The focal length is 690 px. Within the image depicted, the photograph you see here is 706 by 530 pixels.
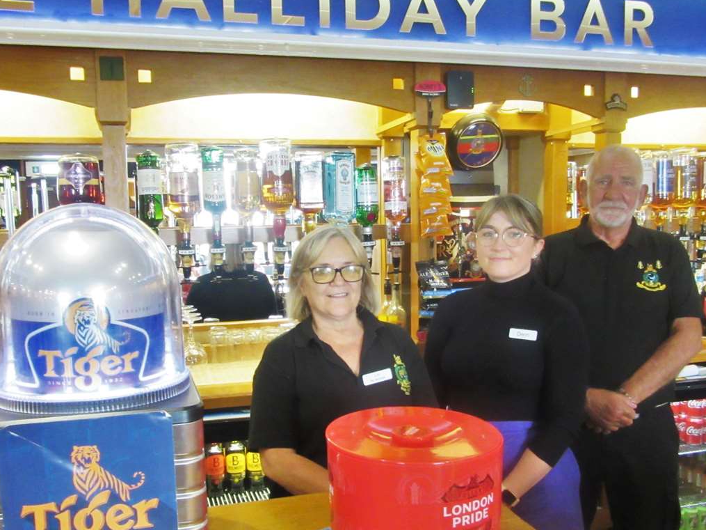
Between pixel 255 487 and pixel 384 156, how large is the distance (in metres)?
1.94

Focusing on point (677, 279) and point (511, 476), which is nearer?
point (511, 476)

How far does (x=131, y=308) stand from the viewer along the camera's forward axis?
3.39ft

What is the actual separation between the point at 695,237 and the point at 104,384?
3947 millimetres

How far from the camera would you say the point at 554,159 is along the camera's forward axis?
4.13 meters

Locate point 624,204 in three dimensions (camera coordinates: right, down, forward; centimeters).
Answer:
(106, -23, 271)

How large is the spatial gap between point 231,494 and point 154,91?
73.1 inches

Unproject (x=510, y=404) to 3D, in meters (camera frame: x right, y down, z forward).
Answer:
(0.49, 0.43, 2.12)

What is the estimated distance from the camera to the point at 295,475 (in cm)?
174

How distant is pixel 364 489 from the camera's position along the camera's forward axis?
1.07 metres

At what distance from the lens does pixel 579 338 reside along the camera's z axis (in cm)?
211

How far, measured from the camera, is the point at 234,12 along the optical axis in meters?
2.97

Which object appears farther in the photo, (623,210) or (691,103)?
(691,103)

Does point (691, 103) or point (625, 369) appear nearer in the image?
point (625, 369)

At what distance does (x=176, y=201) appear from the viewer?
2.95m

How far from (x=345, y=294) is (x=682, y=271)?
1.50 meters

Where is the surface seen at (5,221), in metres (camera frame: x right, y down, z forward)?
(-1.58, -0.20, 3.13)

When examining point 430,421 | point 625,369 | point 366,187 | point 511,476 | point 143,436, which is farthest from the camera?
point 366,187

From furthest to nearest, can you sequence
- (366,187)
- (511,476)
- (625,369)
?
(366,187) > (625,369) > (511,476)

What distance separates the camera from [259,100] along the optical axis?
4.03 metres

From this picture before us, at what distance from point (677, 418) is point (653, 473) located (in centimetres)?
109

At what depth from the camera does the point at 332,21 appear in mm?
3131

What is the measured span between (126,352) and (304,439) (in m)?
1.00
